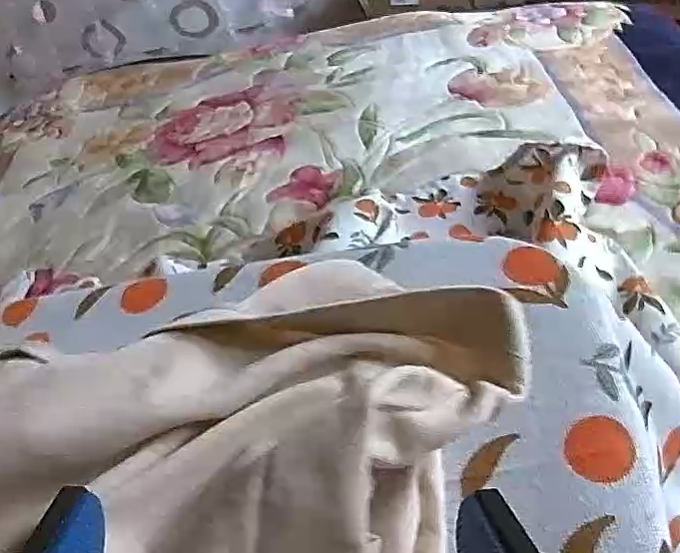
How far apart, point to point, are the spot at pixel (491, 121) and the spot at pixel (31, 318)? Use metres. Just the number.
0.715
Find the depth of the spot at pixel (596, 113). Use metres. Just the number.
0.822
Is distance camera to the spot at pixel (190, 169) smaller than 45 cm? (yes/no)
no
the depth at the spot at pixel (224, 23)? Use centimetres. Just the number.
182.5
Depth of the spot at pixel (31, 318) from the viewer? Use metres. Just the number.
0.268
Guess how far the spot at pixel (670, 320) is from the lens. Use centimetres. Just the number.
50.5
